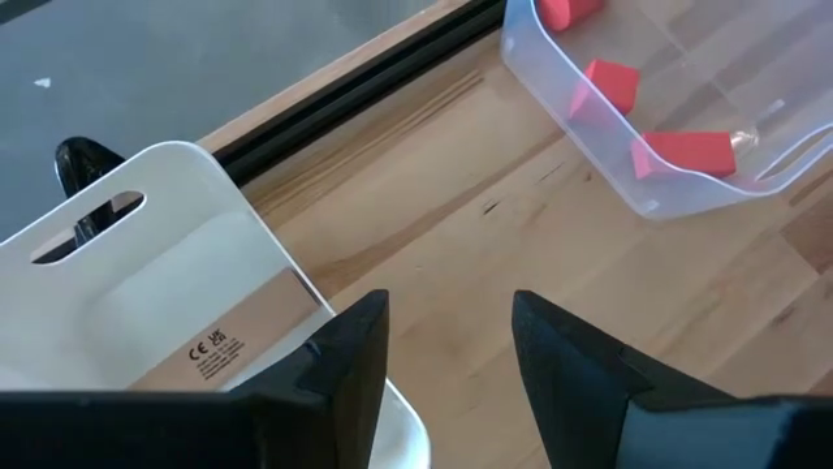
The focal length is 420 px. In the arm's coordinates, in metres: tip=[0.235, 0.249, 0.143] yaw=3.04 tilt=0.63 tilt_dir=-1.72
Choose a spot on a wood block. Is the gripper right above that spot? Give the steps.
Wood block: pixel (695, 150)
Going straight down, the gripper lands at: (428, 339)
Gap right in the image ≈ 0.177 m
Gap up in the image ≈ 0.120 m
Image right, in the arm's axes = (cos(yaw), sin(yaw)) = (cos(3.04), sin(3.04)) = (-0.995, 0.101)
Image up, in the arm's axes = (-sin(yaw), cos(yaw)) = (-0.101, -0.995)
Move = gap right * image right + gap up * image up = 0.177 * (-0.995, 0.101) + 0.120 * (-0.101, -0.995) = (-0.188, -0.102) m
Target = tip + move = (0.235, 0.249) + (-0.188, -0.102) = (0.047, 0.147) m
Length of the move = sqrt((-0.188)^2 + (-0.102)^2) = 0.214 m
Lined up (within 0.02 m)? 0.214 >= 0.02, so no
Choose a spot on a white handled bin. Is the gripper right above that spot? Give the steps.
White handled bin: pixel (106, 308)
Going straight down, the gripper lands at: (428, 339)
Gap right in the image ≈ -0.197 m
Gap up in the image ≈ 0.017 m
Image right, in the arm's axes = (cos(yaw), sin(yaw)) = (cos(3.04), sin(3.04)) = (-0.995, 0.101)
Image up, in the arm's axes = (-sin(yaw), cos(yaw)) = (-0.101, -0.995)
Move = gap right * image right + gap up * image up = -0.197 * (-0.995, 0.101) + 0.017 * (-0.101, -0.995) = (0.194, -0.037) m
Target = tip + move = (0.235, 0.249) + (0.194, -0.037) = (0.429, 0.212) m
Length of the move = sqrt(0.194^2 + (-0.037)^2) = 0.197 m
Lined up (within 0.02 m)? 0.197 >= 0.02, so no
